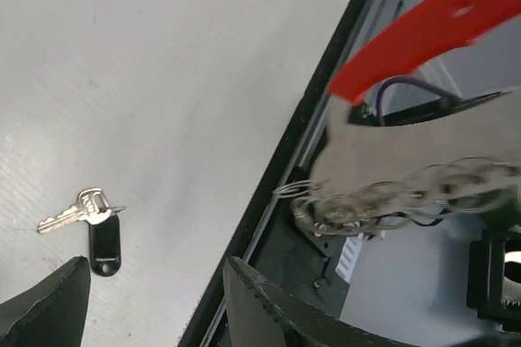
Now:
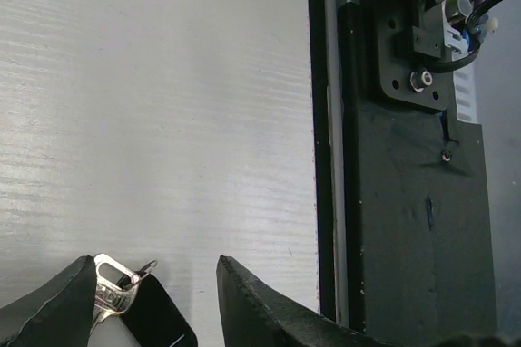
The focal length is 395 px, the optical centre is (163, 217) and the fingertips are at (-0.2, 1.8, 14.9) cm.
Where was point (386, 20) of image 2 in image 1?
[314, 189]
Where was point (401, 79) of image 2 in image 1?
[308, 223]
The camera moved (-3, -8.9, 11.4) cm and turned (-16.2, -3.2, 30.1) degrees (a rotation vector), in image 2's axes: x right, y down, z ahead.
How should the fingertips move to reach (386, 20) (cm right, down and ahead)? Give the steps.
Same point in image 1: (314, 189)
Lens distortion: small
Corrected for the turn = (314, 189) rotated by (16.2, 3.2, -30.1) degrees = (285, -15)
Shift in x = 285 - 386 = -101 px
Pixels from centre = 285 - 163 = 122 px
Depth = (focal length * move right - pixels from centre * move ahead) / shift = (395 * (-3) - 122 * 11.4) / (-101) = (-1185 - 1390.8) / (-101) = -2575.8 / (-101) = 25.5 cm
Right of the camera ≈ 14.7 cm
Down from the camera ≈ -13.0 cm
Offset = (right, down, depth) - fingertips = (14.7, -13.0, 25.5) - (-0.2, 1.8, 14.9) = (14.9, -14.8, 10.6) cm
If I closed now, would that point be between the fingertips? no
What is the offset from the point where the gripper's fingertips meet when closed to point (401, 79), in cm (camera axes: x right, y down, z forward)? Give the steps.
Same point in image 1: (308, 223)
Lens distortion: small
Corrected for the turn = (308, 223) rotated by (16.2, 3.2, -30.1) degrees = (294, 25)
Shift in x = 294 - 401 = -107 px
Pixels from centre = 294 - 163 = 131 px
Depth = (focal length * move right - pixels from centre * move ahead) / shift = (395 * (-3) - 131 * 11.4) / (-107) = (-1185 - 1493.4) / (-107) = -2678.4 / (-107) = 25.0 cm
Right of the camera ≈ 15.3 cm
Down from the camera ≈ -8.9 cm
Offset = (right, down, depth) - fingertips = (15.3, -8.9, 25.0) - (-0.2, 1.8, 14.9) = (15.5, -10.7, 10.1) cm
If I closed now, would that point be between the fingertips? no
